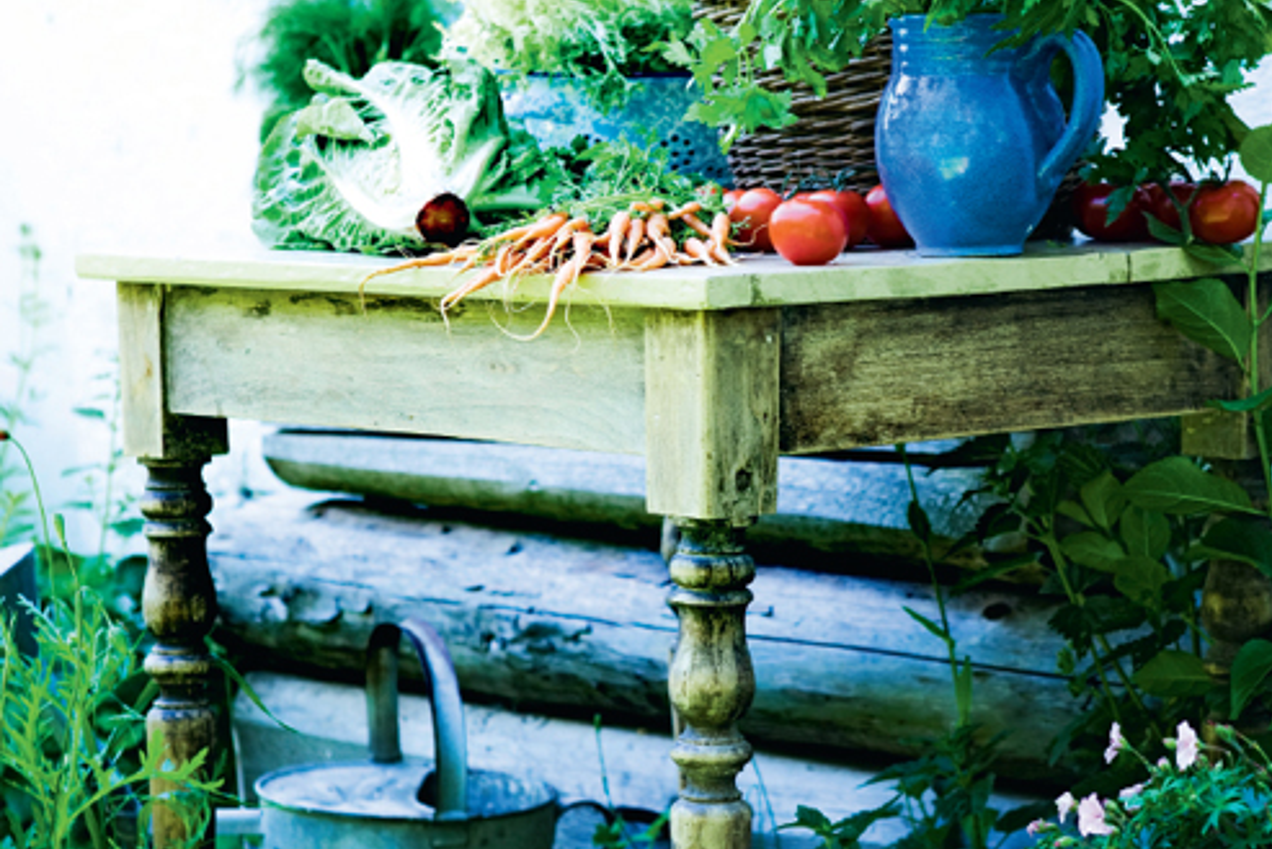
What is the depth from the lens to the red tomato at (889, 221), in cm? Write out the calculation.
Opposite edges: (874, 186), (907, 246)
Physical size across the line of sight ≈ 8.2 cm
Size in pixels = √((907 − 874)² + (246 − 186)²) = 68 px
Focal length ≈ 2130 px
Depth = focal length × physical size / size in pixels = 2130 × 8.2 / 68 = 256.9 cm
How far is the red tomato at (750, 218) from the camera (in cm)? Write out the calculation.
Opposite edges: (754, 187), (754, 250)
Physical size across the line of sight ≈ 7.3 cm
Size in pixels = 250 − 187 = 63 px
Depth = focal length × physical size / size in pixels = 2130 × 7.3 / 63 = 246.8 cm
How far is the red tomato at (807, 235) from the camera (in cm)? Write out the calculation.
Opposite edges: (767, 231), (846, 231)
Physical size across the line of sight ≈ 8.3 cm
Size in pixels = 846 − 767 = 79 px
Depth = focal length × physical size / size in pixels = 2130 × 8.3 / 79 = 223.8 cm
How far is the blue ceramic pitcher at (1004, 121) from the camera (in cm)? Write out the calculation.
Opposite edges: (988, 13), (988, 255)
Physical size across the line of sight ≈ 26.6 cm
Size in pixels = 255 − 13 = 242 px
Depth = focal length × physical size / size in pixels = 2130 × 26.6 / 242 = 234.1 cm
